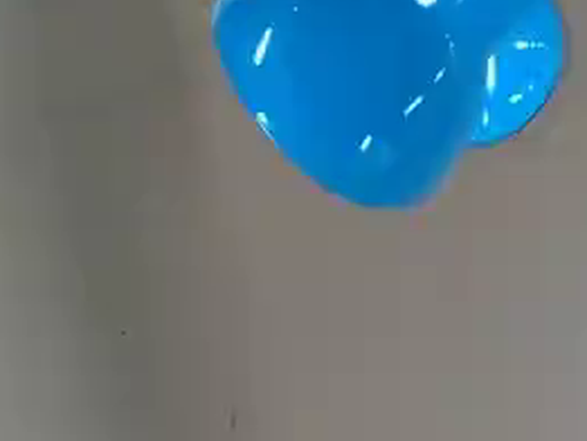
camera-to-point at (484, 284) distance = 60.7 cm.
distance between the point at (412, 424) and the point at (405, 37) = 36.7 cm.
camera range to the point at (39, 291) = 63.8 cm.
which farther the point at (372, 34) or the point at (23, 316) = The point at (23, 316).
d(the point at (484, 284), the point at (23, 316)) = 33.0 cm.
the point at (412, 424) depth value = 60.3 cm.
